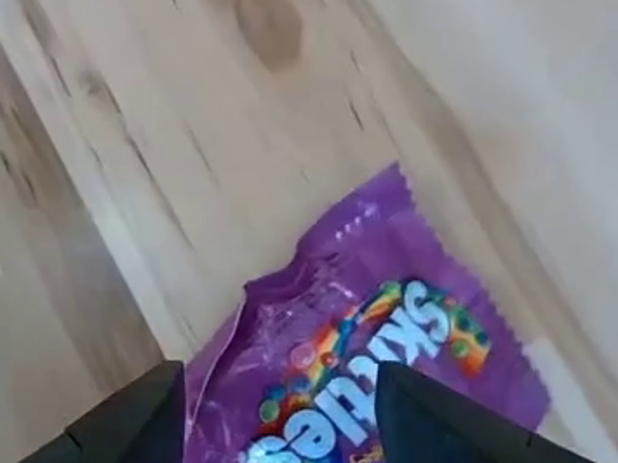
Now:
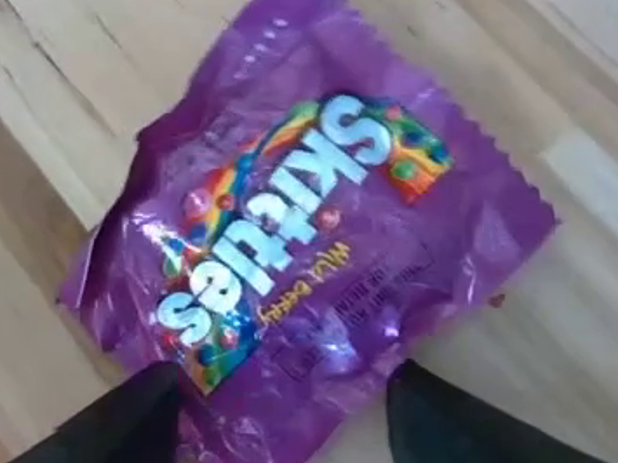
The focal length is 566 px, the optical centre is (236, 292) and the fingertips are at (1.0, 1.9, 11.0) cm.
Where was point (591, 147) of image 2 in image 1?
[553, 351]
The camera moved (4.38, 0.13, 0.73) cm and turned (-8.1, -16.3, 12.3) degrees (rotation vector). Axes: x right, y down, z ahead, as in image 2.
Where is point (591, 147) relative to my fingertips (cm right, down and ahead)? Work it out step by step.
Match in image 1: (553, 351)
Lens distortion: small
Without the rotation = (553, 351) rotated by (8.1, 16.3, -12.3) degrees = (812, 169)
Disparity in x = 812 - 591 = 221 px
Pixels from centre = 812 - 236 = 576 px
Depth = (focal length * move right - pixels from centre * move ahead) / disparity = (566 * 4.38 - 576 * 0.73) / 221 = (2479.08 - 420.48) / 221 = 2058.6 / 221 = 9.3 cm
Right of the camera = (x - centre x) * depth / focal length = (591 - 236) * 9.3 / 566 = 5.8 cm
Down from the camera = (y - centre y) * depth / focal length = (147 - 292) * 9.3 / 566 = -2.4 cm
Offset = (right, down, depth) - fingertips = (5.8, -2.4, 9.3) - (1.0, 1.9, 11.0) = (4.8, -4.3, -1.7) cm
Would closing now pinch that exact spot? no
